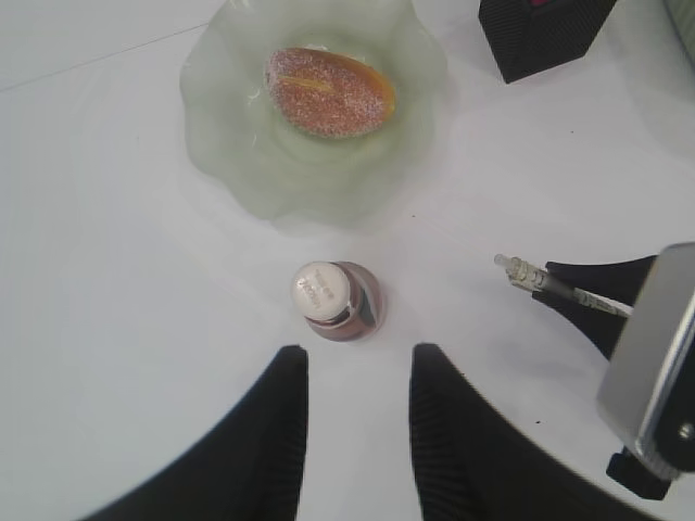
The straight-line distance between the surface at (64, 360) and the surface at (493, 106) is 437 millimetres.
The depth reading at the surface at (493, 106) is 467 millimetres.
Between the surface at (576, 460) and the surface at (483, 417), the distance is 379 millimetres.
